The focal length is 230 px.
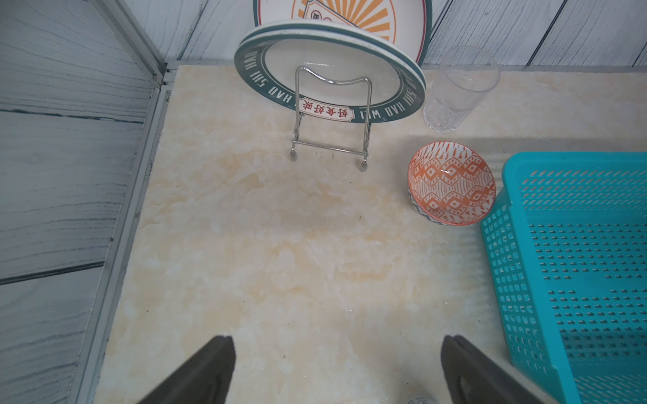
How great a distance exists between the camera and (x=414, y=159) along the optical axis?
309 millimetres

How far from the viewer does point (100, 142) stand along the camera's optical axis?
0.339 metres

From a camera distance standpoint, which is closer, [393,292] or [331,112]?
[393,292]

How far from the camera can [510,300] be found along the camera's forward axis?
268 millimetres

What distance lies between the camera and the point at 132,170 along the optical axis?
384mm

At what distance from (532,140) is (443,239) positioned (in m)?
0.249

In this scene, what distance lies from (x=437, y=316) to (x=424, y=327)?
22 millimetres

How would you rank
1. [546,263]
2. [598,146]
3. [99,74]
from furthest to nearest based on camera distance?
1. [598,146]
2. [99,74]
3. [546,263]

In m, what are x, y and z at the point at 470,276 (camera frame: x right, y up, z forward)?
(0.191, -0.081, 0.312)

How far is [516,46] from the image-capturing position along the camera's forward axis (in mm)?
426

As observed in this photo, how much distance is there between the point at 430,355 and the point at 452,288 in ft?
0.279

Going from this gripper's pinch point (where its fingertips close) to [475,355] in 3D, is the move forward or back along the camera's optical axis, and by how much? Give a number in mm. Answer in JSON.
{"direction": "back", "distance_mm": 18}

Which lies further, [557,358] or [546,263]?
[546,263]

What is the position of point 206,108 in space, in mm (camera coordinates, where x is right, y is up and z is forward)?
(-212, 167, 383)

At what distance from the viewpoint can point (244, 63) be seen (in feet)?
0.732

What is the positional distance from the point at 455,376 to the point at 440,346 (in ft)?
0.800

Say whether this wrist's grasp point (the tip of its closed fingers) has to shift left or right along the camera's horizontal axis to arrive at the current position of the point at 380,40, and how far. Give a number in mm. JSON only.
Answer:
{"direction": "right", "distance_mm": 36}

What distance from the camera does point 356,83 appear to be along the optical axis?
25.1 centimetres

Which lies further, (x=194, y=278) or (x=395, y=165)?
(x=395, y=165)

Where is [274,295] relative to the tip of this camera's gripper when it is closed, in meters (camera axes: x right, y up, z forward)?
(-0.074, -0.050, 0.200)

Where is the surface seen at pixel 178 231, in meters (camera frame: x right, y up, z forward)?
(-0.214, -0.024, 0.316)

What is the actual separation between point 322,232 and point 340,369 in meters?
0.159

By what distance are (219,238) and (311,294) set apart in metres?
0.148

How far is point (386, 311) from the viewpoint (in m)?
0.294

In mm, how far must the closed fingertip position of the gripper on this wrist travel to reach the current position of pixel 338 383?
220

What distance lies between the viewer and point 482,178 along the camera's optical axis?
0.311m

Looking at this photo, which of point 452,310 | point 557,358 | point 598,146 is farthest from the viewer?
point 598,146
